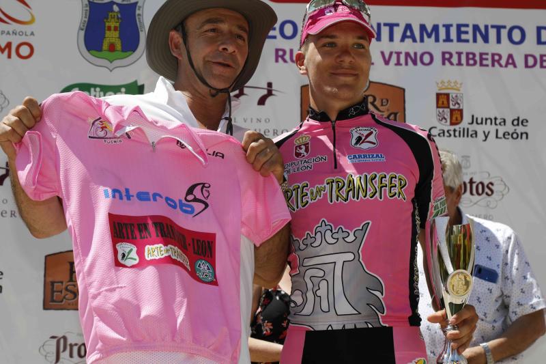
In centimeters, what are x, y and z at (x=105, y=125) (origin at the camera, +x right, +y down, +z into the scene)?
(-44, -15, 186)

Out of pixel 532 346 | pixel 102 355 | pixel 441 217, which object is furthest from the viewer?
pixel 532 346

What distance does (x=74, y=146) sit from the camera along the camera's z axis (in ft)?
5.99

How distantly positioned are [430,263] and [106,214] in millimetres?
986

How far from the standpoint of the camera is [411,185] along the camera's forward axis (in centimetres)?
214

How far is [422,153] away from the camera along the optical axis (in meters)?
2.18

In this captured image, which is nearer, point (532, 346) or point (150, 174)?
point (150, 174)

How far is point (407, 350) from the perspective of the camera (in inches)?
78.6

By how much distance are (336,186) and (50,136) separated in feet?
2.74

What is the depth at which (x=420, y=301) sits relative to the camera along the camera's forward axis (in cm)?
315

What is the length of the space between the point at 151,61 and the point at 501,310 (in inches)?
73.8

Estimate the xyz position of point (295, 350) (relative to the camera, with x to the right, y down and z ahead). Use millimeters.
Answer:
(65, 490, 2074)

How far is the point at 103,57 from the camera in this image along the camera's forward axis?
3643mm

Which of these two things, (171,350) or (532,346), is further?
(532,346)

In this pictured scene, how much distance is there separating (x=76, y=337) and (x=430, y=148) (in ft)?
6.94

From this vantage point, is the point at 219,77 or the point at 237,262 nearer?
the point at 237,262

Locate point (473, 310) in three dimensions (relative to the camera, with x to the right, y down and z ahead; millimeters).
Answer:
(578, 371, 2051)

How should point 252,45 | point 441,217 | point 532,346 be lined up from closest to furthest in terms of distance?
point 441,217 < point 252,45 < point 532,346

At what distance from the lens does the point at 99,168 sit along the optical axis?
71.2 inches

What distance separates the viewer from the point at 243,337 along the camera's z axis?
1.80 metres

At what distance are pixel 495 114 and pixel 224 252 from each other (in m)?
2.29

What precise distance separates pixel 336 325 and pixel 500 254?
1379 mm

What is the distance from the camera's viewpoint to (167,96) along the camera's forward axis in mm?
2037
